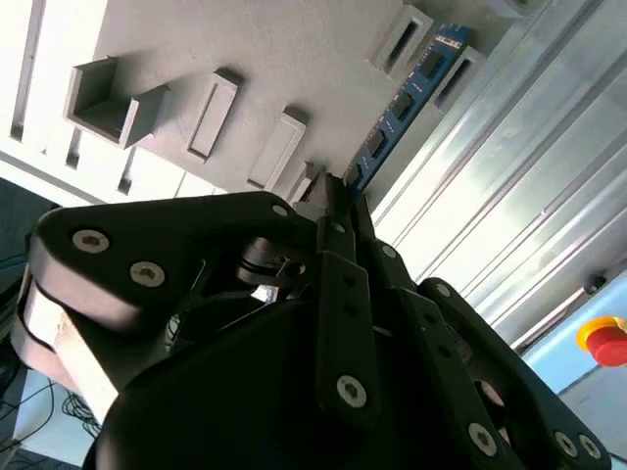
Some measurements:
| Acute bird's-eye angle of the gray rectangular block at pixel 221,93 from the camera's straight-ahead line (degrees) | 25 |
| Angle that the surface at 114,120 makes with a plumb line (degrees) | 4 |
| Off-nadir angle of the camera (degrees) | 31 |
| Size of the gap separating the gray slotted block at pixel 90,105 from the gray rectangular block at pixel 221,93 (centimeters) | 2 |
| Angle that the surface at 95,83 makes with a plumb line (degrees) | 3 |
